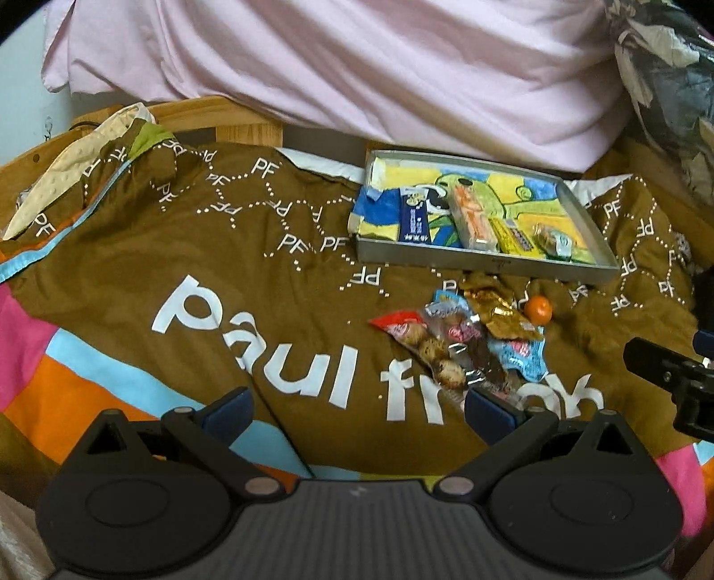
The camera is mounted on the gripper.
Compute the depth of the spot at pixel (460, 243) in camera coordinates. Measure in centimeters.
40.0 cm.
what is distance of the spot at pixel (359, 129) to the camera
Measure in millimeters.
466 mm.
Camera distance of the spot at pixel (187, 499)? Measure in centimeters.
5.0 cm.
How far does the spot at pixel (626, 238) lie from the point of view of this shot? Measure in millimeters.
371 mm.
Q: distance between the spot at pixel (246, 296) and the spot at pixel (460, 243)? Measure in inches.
10.4 in.
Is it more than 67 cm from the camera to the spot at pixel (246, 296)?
No.
